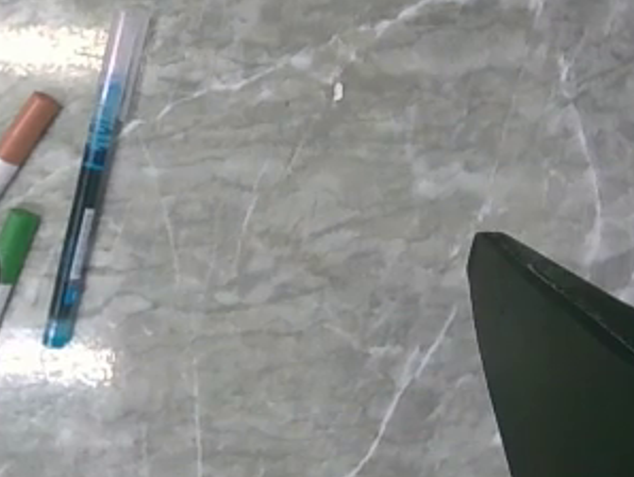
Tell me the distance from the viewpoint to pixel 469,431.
About 0.357 m.

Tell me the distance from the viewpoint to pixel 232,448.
About 0.357 m.

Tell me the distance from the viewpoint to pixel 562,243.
About 0.348 m.

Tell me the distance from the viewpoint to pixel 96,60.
About 0.338 m.

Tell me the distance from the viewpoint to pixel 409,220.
About 0.346 m.

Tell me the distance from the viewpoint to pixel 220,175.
About 0.344 m.

